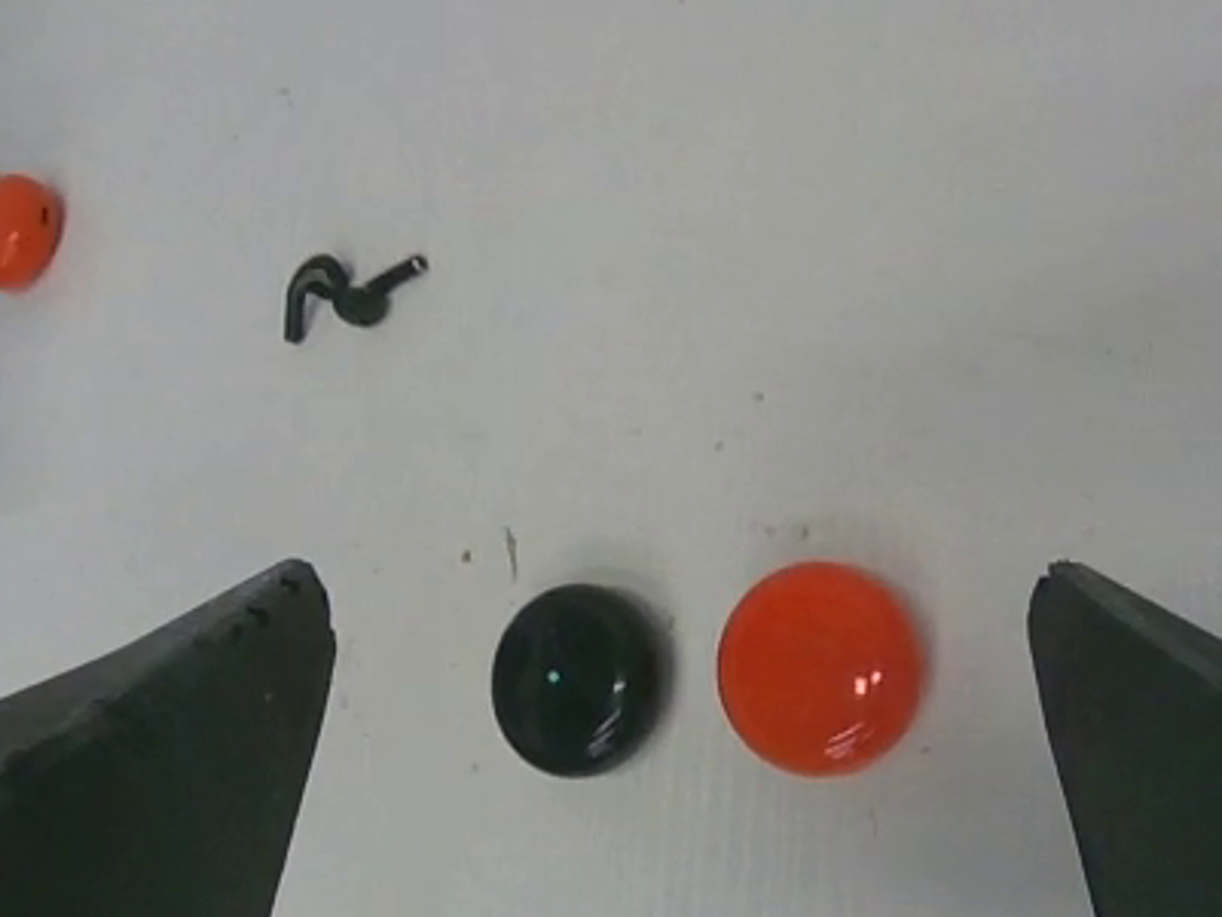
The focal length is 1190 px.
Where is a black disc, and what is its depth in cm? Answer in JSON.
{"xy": [578, 661], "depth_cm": 29.7}
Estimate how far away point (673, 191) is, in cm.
34.3
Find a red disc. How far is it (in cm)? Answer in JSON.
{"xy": [823, 667], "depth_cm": 26.6}
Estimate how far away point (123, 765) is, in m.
0.094
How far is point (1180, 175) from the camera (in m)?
0.273
